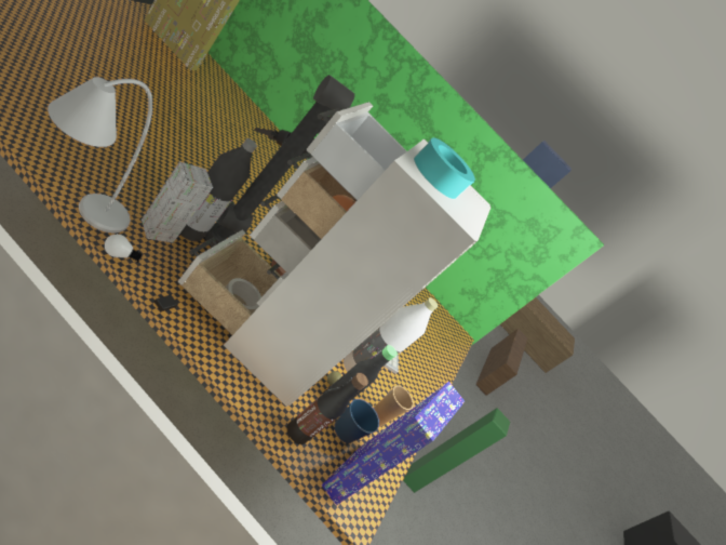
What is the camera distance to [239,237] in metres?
1.373

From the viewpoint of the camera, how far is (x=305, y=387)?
48.36 inches

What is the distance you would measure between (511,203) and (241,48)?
1218 mm

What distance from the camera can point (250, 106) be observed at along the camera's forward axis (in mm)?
2166

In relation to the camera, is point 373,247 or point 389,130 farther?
point 389,130

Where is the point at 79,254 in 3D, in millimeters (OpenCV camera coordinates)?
(-1097, -69, 2095)

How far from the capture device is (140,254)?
1.216 metres

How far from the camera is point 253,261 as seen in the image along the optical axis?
4.618 ft

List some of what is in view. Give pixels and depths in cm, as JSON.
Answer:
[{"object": "box", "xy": [176, 202], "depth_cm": 126.0}, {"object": "bottle", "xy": [222, 190], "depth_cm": 132.2}, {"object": "cup", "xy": [391, 407], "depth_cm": 137.4}]

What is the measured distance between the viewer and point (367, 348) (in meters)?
1.454

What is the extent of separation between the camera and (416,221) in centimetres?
100.5

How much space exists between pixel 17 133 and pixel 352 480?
3.581ft

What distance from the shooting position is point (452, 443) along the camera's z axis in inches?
93.19

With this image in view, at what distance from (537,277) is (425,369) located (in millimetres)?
561

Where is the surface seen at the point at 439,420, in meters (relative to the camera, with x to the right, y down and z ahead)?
(0.151, 0.293, 1.093)

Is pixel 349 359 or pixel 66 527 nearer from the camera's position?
pixel 66 527

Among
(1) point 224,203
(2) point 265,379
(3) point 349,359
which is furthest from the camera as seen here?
(3) point 349,359

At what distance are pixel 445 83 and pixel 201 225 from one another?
102.6cm
